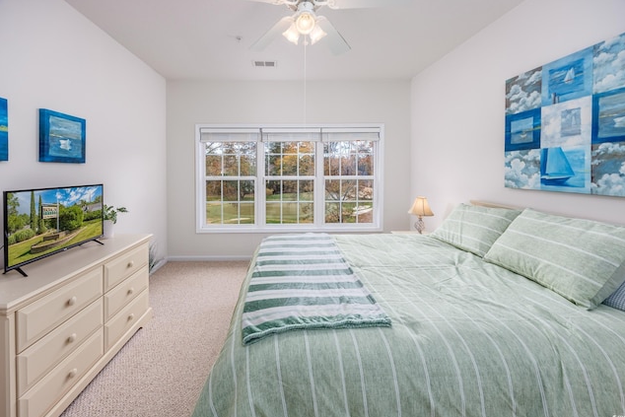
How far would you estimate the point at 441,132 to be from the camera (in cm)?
394

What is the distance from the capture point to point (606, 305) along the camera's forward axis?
4.98ft

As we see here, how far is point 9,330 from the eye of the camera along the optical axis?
57.5 inches

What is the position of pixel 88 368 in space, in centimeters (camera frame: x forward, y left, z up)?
(201, 136, -97)

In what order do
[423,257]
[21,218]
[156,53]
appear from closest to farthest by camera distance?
1. [21,218]
2. [423,257]
3. [156,53]

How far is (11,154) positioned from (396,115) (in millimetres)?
4193

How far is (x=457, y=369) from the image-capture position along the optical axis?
3.64ft

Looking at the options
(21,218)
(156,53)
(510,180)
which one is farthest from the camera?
(156,53)

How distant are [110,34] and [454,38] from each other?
3.34 m

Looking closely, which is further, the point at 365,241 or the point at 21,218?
the point at 365,241

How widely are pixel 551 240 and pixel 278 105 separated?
3723 mm

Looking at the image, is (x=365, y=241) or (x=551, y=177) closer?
(x=551, y=177)

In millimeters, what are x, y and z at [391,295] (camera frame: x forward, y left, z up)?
(1612, -386, -423)

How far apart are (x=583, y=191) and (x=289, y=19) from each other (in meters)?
2.23

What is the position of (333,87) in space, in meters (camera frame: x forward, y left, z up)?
(4.66, -0.30, 1.71)

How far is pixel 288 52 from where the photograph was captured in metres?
3.62

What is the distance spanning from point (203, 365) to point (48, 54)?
2.48 meters

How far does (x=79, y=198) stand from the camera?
7.80ft

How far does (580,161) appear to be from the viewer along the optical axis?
2.14 meters

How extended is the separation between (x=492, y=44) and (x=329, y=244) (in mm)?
2332

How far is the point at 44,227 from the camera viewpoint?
6.66 feet

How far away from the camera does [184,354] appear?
2.37 m

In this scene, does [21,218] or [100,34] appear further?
[100,34]
